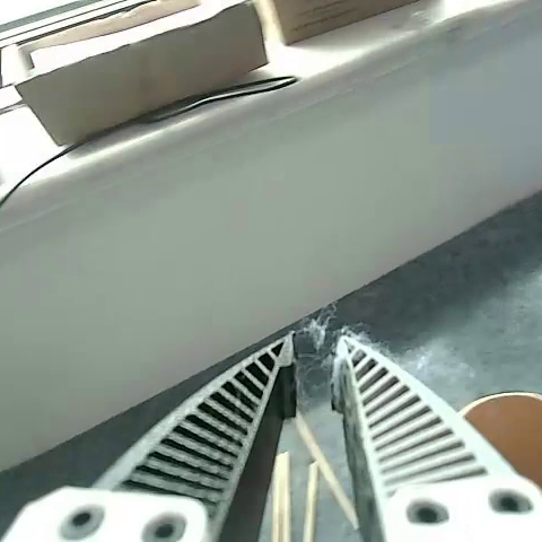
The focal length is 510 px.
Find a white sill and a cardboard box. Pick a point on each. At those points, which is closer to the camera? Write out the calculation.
White sill: pixel (344, 57), depth ≈ 41.9 cm
Cardboard box: pixel (88, 78), depth ≈ 34.8 cm
Depths: 34.8 < 41.9
Answer: cardboard box
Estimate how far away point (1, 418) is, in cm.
46.4
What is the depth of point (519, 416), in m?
0.259
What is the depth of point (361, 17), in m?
0.474
